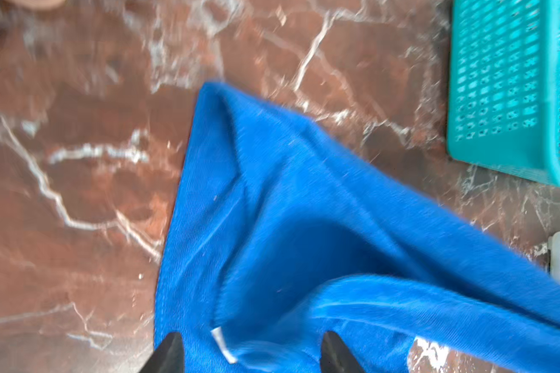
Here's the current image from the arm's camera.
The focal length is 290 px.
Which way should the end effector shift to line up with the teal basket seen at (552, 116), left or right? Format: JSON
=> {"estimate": "right"}
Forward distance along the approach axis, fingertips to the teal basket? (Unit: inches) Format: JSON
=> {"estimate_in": 6.7}
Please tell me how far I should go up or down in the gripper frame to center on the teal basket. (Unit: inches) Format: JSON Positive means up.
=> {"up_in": 1.2}
